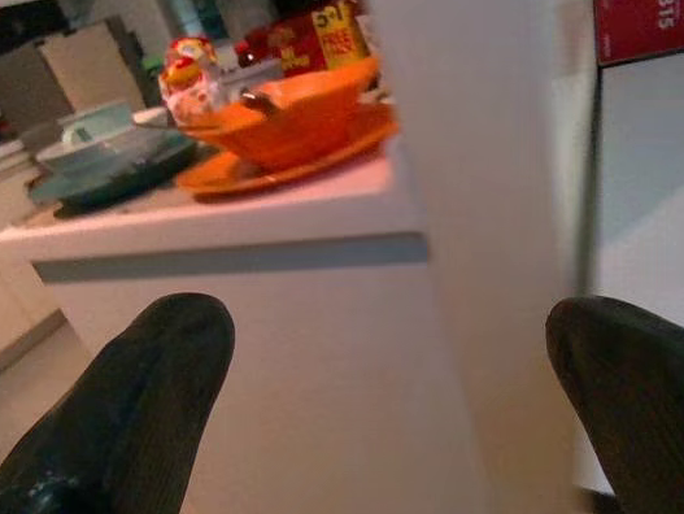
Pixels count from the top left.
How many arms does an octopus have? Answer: Eight arms
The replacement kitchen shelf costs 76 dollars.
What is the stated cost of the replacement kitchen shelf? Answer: 76 dollars
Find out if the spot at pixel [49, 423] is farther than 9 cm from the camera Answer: Nope
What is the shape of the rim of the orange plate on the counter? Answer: The rim of the plate appears rounded.
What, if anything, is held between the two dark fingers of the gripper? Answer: The gripper is not holding anything.
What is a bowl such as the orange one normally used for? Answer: It is normally used for holding or serving food.
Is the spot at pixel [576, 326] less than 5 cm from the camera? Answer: Nope
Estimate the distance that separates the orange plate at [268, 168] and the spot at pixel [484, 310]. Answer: 22.4 cm
